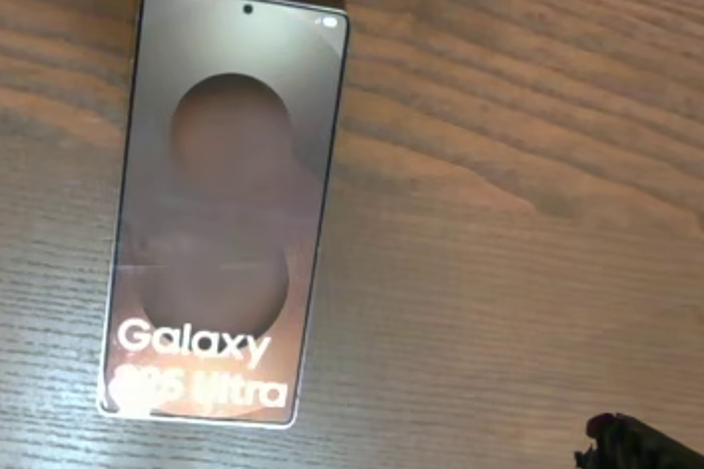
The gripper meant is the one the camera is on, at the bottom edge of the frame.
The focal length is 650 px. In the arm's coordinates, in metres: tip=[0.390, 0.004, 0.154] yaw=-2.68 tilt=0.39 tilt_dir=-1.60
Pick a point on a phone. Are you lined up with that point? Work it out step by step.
Phone: pixel (240, 52)
Going straight down, the gripper lands at: (209, 262)
Error right in the picture ≈ 0.011 m
Error up in the picture ≈ 0.077 m
Picture right, in the arm's axes = (cos(yaw), sin(yaw)) = (cos(-2.68), sin(-2.68)) = (-0.895, -0.445)
Picture up, in the arm's axes = (-sin(yaw), cos(yaw)) = (0.445, -0.895)
Move = error right × picture right + error up × picture up = 0.011 × (-0.895, -0.445) + 0.077 × (0.445, -0.895) = (0.024, -0.074) m
New position = tip + move = (0.390, 0.004) + (0.024, -0.074) = (0.414, -0.070) m
Distance to move = √(0.024² + (-0.074)²) = 0.078 m
Lined up (within 0.02 m)? 0.078 ≥ 0.02, so no
